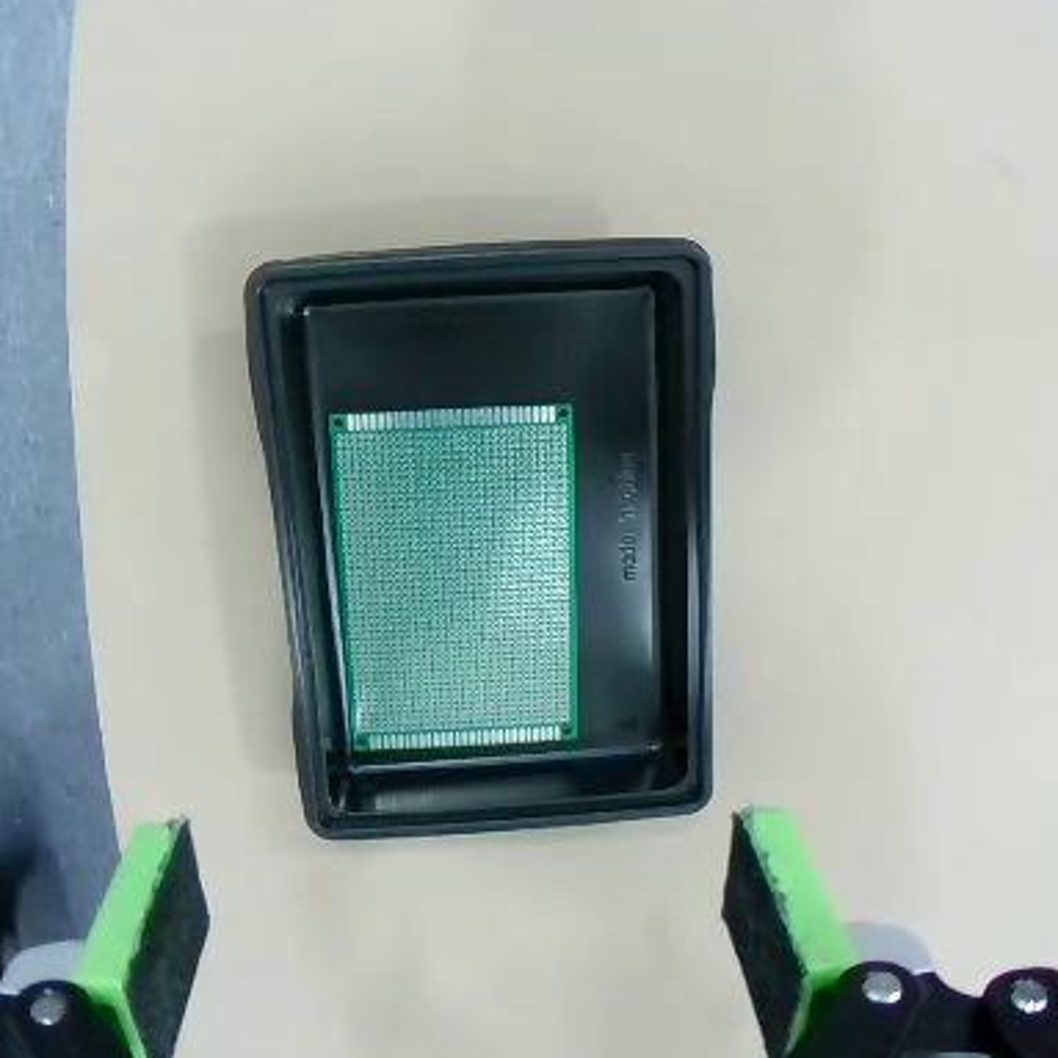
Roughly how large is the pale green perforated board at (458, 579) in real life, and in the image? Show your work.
Real size ≈ 11.7 cm
Edges: (451, 412), (465, 746)
Apparent size = √((465 - 451)² + (746 - 412)²) = 334 px
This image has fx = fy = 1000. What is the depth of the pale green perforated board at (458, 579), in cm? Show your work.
Depth = focal length × real size / apparent size = 1000 × 11.7 / 334 = 35.0 cm
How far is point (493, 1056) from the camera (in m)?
0.383
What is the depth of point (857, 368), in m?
0.324
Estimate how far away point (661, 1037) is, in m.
0.385
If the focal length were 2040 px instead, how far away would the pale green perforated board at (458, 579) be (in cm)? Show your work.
Depth = focal length × real size / apparent size = 2040 × 11.7 / 334 = 71.5 cm
